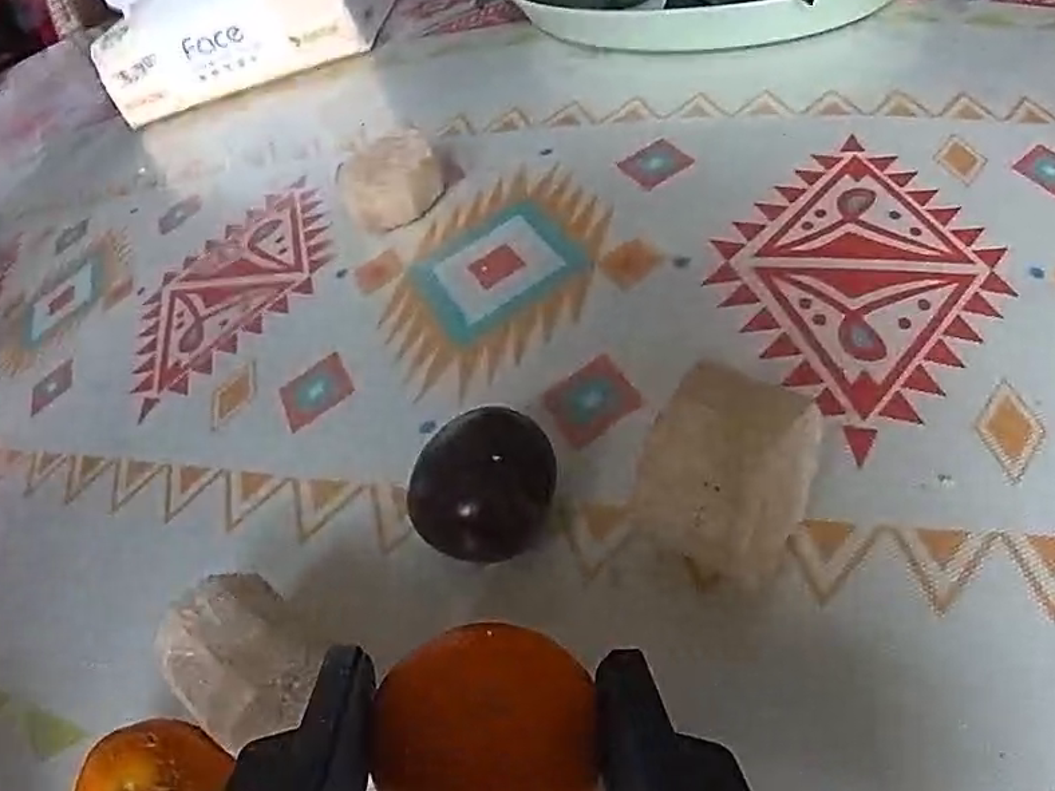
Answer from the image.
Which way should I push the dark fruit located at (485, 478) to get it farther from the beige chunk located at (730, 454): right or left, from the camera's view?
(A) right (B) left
(B)

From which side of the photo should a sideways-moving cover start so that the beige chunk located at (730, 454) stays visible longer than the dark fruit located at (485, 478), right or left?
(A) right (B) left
(B)

